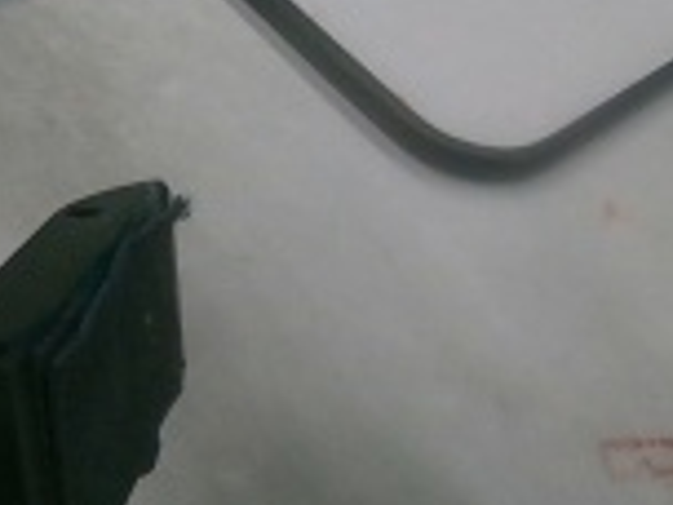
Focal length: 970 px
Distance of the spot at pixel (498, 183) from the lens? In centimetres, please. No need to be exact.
16 centimetres

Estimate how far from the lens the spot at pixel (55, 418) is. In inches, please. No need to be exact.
3 inches

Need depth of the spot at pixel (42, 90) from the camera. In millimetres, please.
155 millimetres

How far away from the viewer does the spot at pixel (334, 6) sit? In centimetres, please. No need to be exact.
17 centimetres

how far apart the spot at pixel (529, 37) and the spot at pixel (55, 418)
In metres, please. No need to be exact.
0.13 metres

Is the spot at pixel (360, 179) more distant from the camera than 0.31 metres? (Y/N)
N

